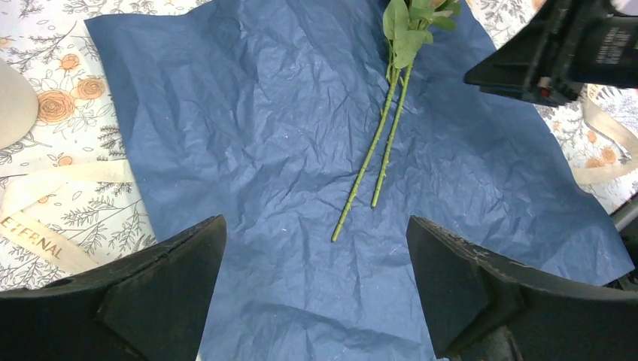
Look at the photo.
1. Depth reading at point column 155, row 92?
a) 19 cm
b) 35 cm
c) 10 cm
b
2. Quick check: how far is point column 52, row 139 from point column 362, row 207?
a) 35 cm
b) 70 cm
a
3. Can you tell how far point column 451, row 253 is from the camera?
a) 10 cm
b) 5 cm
a
